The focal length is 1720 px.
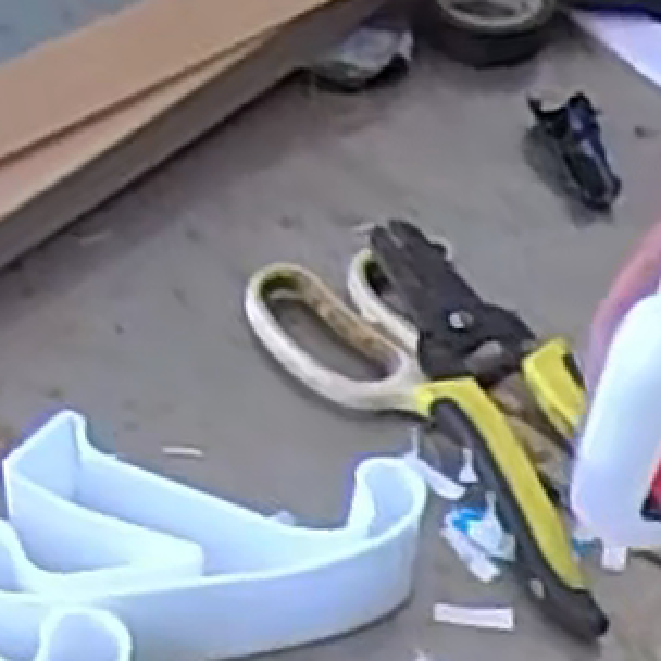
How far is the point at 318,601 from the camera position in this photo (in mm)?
505

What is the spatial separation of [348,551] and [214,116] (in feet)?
0.79

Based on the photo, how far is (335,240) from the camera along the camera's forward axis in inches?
25.99

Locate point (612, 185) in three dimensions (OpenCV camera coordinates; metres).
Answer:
(0.115, -0.059, 0.692)

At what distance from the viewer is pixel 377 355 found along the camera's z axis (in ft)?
1.98

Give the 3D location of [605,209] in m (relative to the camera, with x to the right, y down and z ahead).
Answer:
(0.111, -0.049, 0.686)

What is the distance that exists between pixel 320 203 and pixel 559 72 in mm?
143

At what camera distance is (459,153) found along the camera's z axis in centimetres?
70.6

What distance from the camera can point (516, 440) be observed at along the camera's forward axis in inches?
22.33

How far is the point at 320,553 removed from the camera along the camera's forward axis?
0.50m

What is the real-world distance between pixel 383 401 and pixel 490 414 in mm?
39

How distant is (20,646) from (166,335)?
0.537ft

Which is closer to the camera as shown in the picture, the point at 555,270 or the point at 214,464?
the point at 214,464

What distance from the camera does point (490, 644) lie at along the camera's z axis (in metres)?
0.53

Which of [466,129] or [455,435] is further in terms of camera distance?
[466,129]

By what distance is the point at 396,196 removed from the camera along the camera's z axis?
67.9 cm

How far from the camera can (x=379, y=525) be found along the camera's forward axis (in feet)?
1.66

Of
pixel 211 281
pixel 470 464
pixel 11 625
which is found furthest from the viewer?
pixel 211 281

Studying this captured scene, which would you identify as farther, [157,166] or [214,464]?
[157,166]

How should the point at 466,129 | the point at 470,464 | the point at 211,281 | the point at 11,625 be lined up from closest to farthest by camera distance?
the point at 11,625, the point at 470,464, the point at 211,281, the point at 466,129

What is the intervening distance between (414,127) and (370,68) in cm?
3.3

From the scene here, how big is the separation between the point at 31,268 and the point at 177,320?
0.06 m

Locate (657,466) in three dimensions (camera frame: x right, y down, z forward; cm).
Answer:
(8.1, 3.4, 42.4)
